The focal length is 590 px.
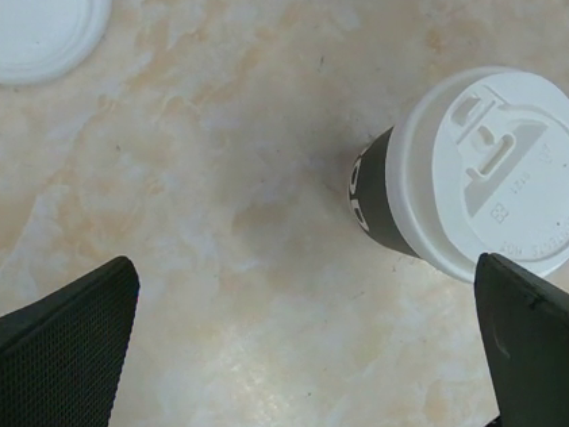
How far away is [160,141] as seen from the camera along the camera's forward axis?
31.1 centimetres

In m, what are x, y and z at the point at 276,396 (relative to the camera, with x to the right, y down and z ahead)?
(-0.004, 0.099, 0.319)

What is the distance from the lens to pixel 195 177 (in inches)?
12.38

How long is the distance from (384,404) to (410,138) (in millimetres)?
177

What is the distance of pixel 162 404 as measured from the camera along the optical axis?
1.009ft

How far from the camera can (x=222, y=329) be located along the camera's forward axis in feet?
1.033

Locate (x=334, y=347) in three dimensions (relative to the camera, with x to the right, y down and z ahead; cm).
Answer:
(2.8, 7.4, 32.6)

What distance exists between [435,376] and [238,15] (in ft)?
0.767

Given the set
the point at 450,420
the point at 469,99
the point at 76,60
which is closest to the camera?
the point at 469,99

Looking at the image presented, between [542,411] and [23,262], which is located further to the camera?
[23,262]

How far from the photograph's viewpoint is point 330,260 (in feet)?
1.074

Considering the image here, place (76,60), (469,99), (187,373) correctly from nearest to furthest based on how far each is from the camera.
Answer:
(469,99)
(76,60)
(187,373)

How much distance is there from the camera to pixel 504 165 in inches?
8.63

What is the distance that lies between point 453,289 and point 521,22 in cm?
17.2

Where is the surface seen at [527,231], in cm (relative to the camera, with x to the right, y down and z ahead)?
(9.3, 0.7, 22.0)

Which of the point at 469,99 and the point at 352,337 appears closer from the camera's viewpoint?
the point at 469,99

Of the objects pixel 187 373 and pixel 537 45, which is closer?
pixel 187 373

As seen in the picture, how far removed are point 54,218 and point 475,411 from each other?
25.8cm

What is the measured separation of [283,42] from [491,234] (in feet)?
0.558

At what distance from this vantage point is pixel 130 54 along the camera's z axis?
31.0 cm

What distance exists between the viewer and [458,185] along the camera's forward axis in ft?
0.697

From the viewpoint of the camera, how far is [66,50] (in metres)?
0.286

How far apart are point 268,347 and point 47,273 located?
120 millimetres
